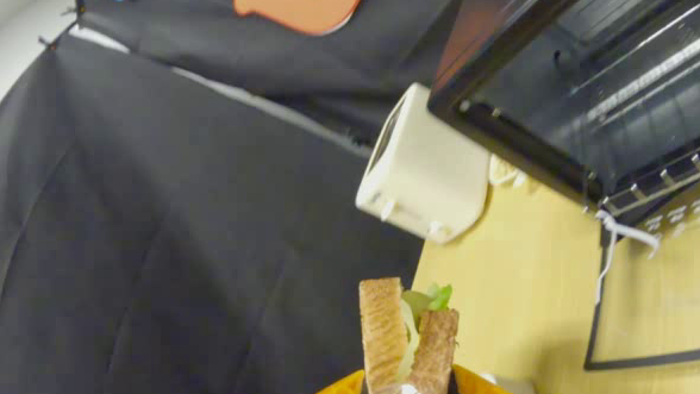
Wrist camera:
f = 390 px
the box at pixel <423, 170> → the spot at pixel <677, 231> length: 29.7 cm
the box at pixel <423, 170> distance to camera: 45.7 cm
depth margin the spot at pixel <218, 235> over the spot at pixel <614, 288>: 57.8 cm
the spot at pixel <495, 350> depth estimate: 34.3 cm
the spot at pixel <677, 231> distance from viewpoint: 20.4 cm
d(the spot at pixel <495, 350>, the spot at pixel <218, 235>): 64.8 cm
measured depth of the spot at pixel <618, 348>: 20.6 cm
